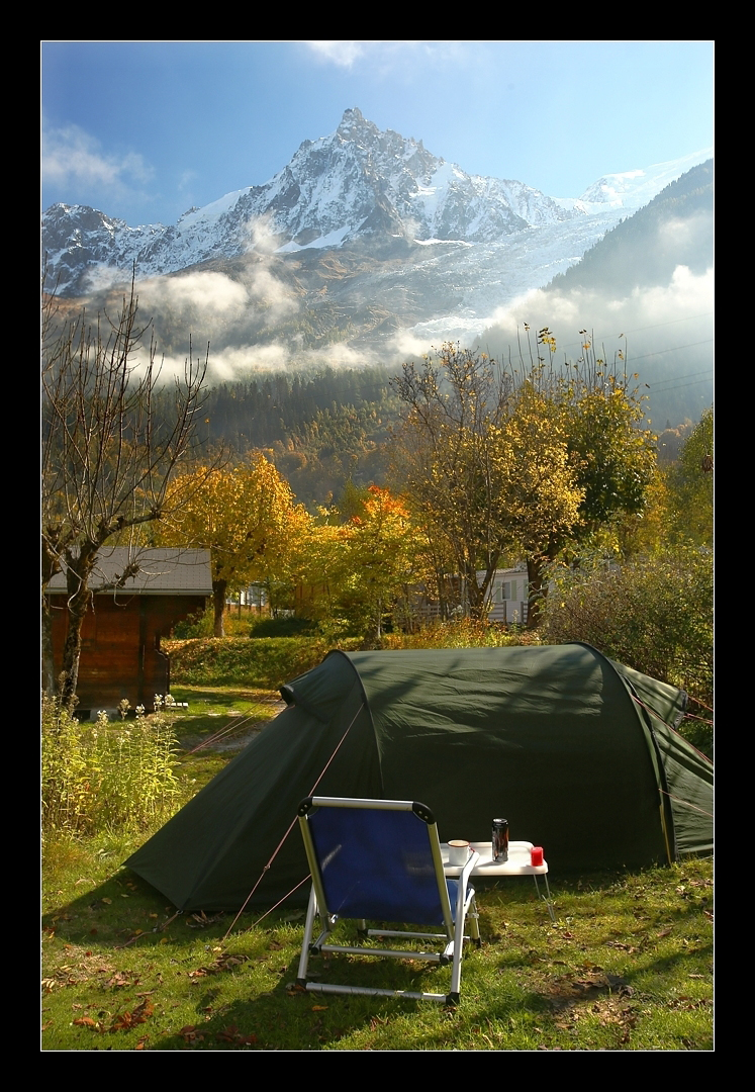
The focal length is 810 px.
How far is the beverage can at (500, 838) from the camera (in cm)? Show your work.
Edges: (500, 818), (500, 863)
Real span: about 26.1 cm
Apparent span = 863 - 818 = 45 px
Depth = focal length * real span / apparent span = 810 * 26.1 / 45 = 469.8 cm
